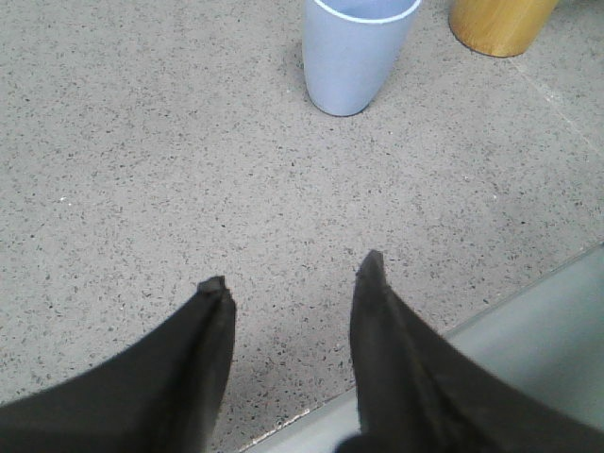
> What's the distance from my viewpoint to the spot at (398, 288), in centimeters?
Close to 31.4 cm.
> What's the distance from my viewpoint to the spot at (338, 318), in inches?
11.8 in from the camera.
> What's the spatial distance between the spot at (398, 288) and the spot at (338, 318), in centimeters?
Just about 4.7 cm.
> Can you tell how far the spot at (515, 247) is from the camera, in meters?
Around 0.336 m.
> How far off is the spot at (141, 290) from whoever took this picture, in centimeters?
29.9 cm, roughly.
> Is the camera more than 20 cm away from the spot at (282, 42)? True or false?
True
